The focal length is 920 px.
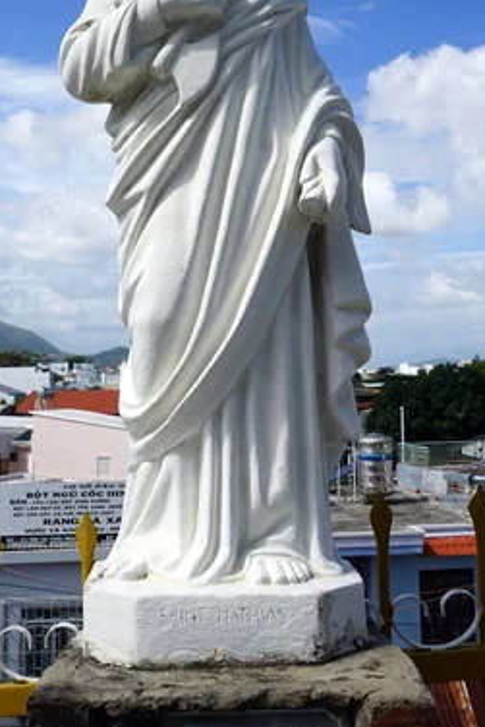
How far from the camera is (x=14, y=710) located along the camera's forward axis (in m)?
3.02

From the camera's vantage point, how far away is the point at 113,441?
22609 mm

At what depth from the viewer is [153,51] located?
3.07 metres

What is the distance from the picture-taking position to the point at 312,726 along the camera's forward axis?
8.40 ft

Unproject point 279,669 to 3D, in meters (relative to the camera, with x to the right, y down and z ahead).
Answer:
(0.10, 0.86, 2.68)

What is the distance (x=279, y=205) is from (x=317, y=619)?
1299 mm

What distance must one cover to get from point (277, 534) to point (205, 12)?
175 centimetres

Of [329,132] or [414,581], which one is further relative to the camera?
[414,581]

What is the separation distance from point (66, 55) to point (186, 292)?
97 centimetres

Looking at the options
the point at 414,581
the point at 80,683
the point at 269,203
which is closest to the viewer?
the point at 80,683

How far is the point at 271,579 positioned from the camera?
281cm

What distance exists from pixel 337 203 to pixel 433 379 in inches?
1806

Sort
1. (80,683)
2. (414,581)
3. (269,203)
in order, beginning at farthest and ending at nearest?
1. (414,581)
2. (269,203)
3. (80,683)

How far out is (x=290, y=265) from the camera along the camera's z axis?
307 centimetres

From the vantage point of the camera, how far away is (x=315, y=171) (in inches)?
119

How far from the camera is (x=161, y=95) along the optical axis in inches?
122

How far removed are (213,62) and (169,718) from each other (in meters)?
2.04

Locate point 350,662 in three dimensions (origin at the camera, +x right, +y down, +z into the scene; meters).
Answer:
(0.31, 0.86, 2.75)

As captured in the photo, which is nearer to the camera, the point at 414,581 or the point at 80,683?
the point at 80,683

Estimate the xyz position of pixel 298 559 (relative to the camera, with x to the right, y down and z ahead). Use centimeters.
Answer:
(17, 61, 292)

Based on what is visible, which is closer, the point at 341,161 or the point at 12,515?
the point at 341,161

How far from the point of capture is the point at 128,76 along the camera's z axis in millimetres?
3064

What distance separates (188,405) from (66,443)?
71.2 ft
